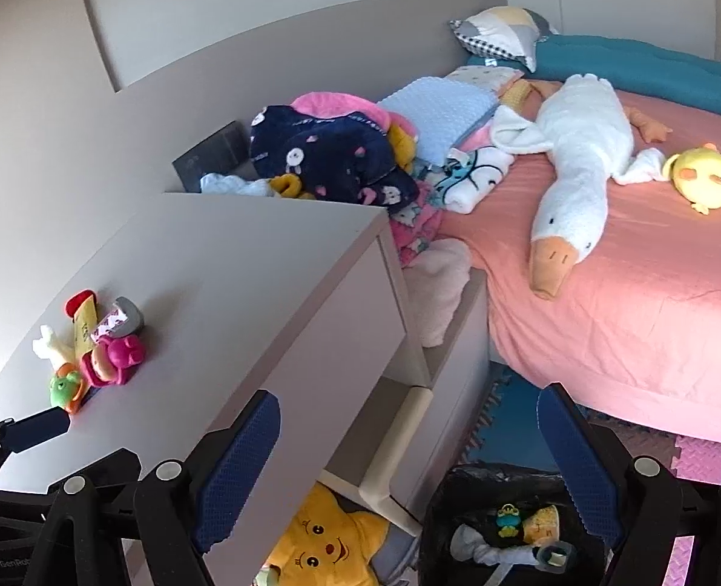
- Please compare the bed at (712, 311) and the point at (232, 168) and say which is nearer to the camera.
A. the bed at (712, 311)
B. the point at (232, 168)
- A
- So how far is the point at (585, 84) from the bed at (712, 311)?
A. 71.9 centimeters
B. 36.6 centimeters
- A
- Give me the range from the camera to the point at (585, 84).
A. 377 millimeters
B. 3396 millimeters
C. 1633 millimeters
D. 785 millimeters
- D
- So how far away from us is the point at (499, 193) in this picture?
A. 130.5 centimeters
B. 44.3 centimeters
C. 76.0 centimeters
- C
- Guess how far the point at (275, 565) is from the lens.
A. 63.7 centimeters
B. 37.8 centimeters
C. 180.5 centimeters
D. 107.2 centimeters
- A
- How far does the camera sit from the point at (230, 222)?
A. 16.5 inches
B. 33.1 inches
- A
